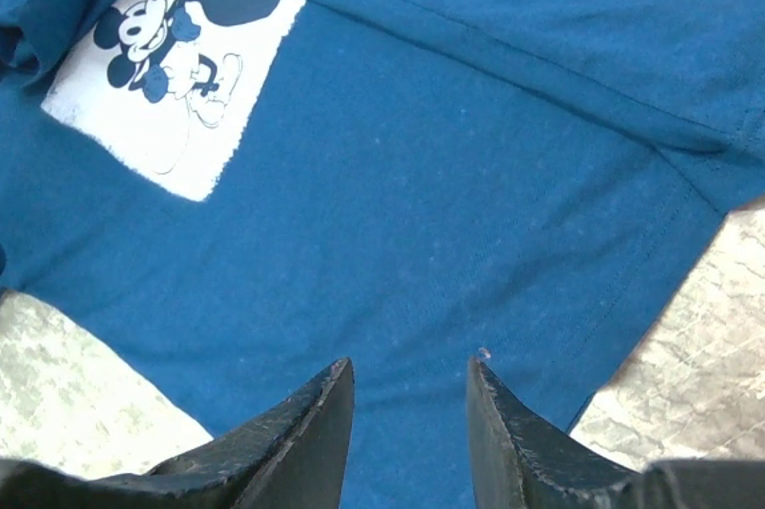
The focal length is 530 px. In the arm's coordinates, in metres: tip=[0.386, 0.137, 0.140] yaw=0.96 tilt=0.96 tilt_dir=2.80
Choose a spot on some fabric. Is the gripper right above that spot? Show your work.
Fabric: pixel (408, 183)
Going straight down, the gripper lands at: (506, 354)
Error right in the image ≈ -0.054 m
Error up in the image ≈ 0.091 m
Image right, in the arm's axes = (cos(yaw), sin(yaw)) = (cos(0.96), sin(0.96)) = (0.574, 0.819)
Image up, in the arm's axes = (-sin(yaw), cos(yaw)) = (-0.819, 0.574)
Move = error right × image right + error up × image up = -0.054 × (0.574, 0.819) + 0.091 × (-0.819, 0.574) = (-0.106, 0.008) m
Target = tip + move = (0.386, 0.137) + (-0.106, 0.008) = (0.280, 0.145) m
Distance to move = √((-0.106)² + 0.008²) = 0.106 m
Lined up (within 0.02 m)? 0.106 ≥ 0.02, so no
